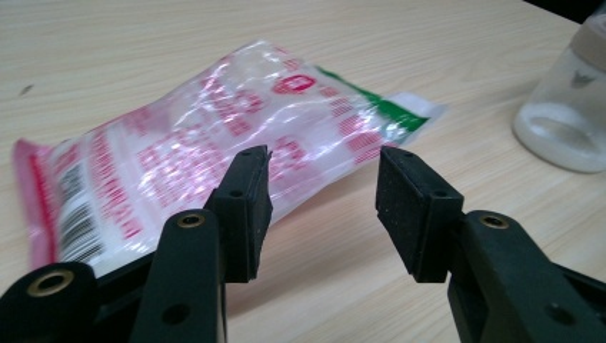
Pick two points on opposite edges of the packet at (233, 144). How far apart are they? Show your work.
True size: about 19.8 cm
Edge pixels: (29, 230), (363, 90)
Size in the image = sqrt((363 - 29)^2 + (230 - 90)^2) = 362 px
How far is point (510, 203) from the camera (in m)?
0.220
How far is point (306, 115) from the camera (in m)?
0.175
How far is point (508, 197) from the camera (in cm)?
22.3
